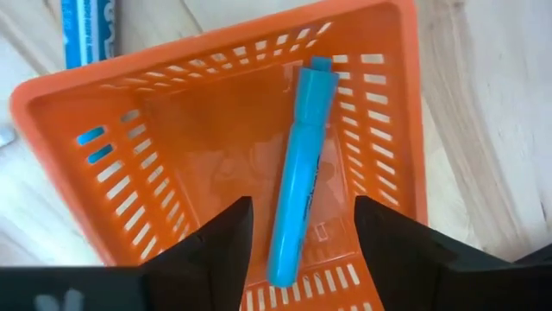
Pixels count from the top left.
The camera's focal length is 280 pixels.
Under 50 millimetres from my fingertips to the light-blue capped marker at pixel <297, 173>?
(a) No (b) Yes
b
